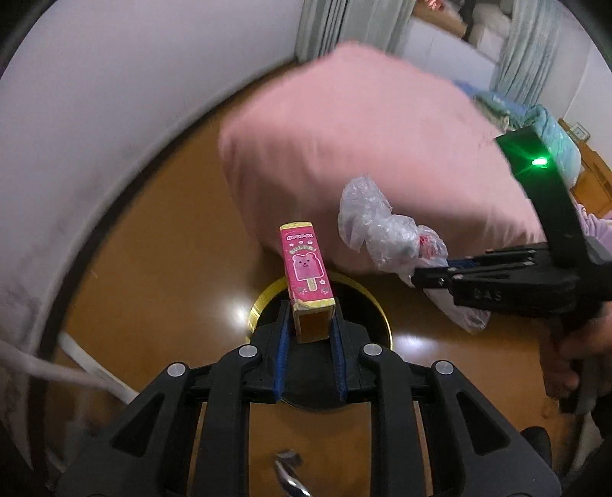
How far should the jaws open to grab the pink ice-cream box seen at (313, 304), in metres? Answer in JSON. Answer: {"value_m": 0.019}
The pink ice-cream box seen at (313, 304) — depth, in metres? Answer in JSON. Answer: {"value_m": 0.102}
